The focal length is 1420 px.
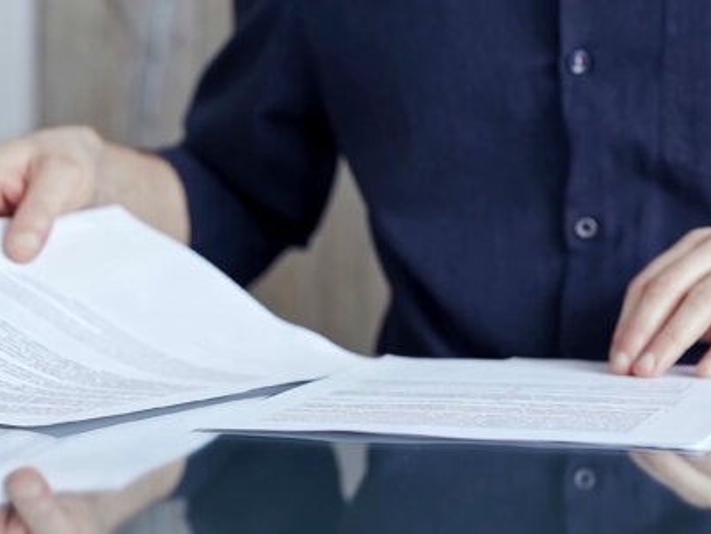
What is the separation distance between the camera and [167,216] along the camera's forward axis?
115cm

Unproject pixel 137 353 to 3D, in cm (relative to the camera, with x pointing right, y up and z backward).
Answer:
(-11, -4, -72)

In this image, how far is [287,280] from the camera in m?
1.80

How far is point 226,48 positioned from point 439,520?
2.88ft

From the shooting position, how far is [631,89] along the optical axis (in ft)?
3.18

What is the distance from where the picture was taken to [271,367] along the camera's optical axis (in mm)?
720

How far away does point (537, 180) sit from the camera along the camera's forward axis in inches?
40.0

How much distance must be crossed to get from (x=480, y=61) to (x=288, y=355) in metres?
0.36

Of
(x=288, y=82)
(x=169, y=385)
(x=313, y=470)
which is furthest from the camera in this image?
(x=288, y=82)

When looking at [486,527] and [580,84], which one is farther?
[580,84]

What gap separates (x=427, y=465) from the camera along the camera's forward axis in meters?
0.49

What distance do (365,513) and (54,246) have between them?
1.49 ft

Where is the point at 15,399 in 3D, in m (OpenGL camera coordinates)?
(-0.15, -0.06, -0.63)

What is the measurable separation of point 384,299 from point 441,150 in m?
0.75

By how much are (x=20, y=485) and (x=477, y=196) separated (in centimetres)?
62

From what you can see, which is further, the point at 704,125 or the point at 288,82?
the point at 288,82

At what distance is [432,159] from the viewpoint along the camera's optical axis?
107cm

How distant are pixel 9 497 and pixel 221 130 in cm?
79

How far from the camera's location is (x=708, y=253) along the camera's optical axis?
728mm

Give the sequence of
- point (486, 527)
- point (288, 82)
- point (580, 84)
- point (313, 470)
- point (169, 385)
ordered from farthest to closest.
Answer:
1. point (288, 82)
2. point (580, 84)
3. point (169, 385)
4. point (313, 470)
5. point (486, 527)

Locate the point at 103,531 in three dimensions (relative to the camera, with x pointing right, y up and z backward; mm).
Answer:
(-71, -74, -403)

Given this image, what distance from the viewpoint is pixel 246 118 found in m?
1.21
